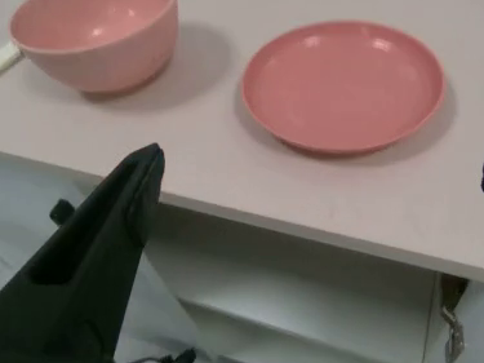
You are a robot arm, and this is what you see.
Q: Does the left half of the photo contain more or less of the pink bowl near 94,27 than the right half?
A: more
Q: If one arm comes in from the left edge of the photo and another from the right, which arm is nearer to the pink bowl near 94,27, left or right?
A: left
